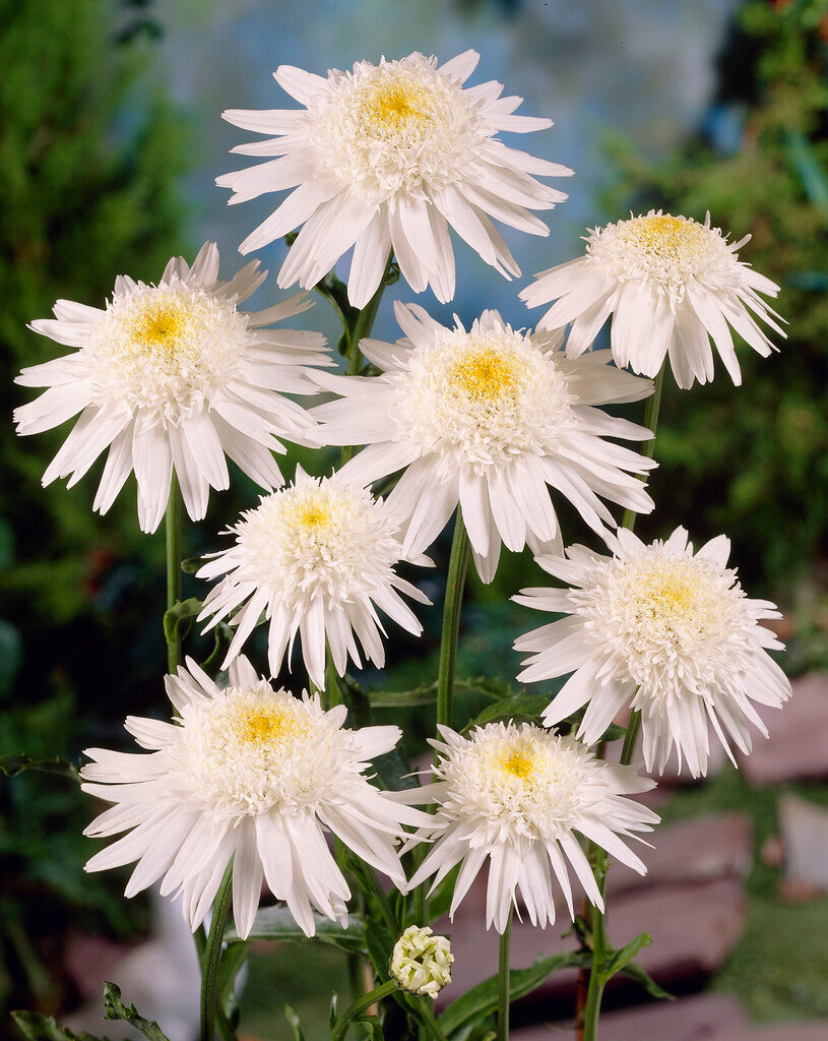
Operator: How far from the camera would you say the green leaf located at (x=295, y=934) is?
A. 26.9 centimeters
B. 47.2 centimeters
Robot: B.
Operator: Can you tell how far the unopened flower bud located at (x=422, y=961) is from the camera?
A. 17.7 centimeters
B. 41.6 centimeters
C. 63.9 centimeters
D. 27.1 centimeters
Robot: B.
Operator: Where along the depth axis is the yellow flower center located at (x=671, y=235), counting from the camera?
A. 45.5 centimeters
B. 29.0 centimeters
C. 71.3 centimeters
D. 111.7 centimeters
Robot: A.
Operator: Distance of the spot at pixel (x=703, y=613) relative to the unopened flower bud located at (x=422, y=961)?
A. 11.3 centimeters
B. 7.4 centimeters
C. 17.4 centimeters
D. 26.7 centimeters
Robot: A.
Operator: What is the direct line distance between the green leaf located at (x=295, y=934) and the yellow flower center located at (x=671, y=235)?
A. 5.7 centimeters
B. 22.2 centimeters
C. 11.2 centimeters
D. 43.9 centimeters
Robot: B.
